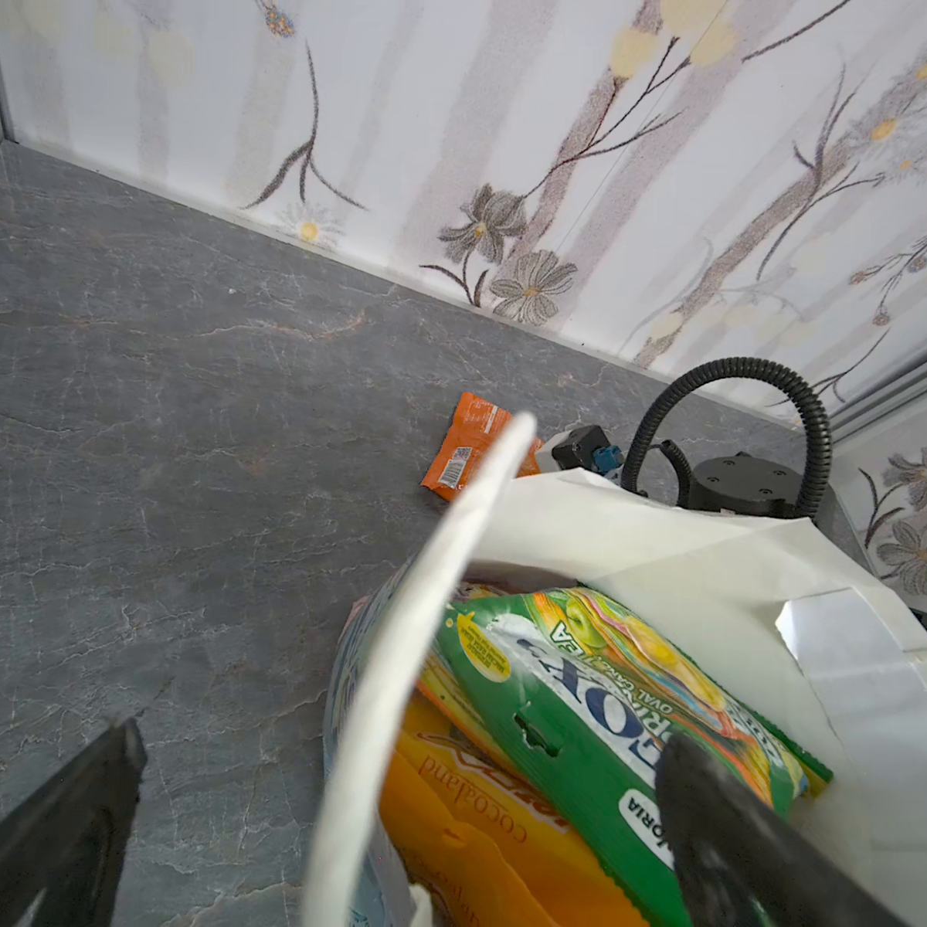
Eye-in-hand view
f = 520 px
- Relative to the orange packet seen at [481, 419], does the green packet seen at [584, 690] belong to the foreground or the background of the shot?
= the foreground
- Were both items moved onto the same ray from the camera without changing their distances, which would be the occluded one, the green packet seen at [584, 690] or the orange packet seen at [481, 419]?
= the orange packet
- If this photo were rotated 180 degrees, which would then sit nearer the bottom edge, the orange packet seen at [481, 419] or the green packet seen at [584, 690]?
= the orange packet
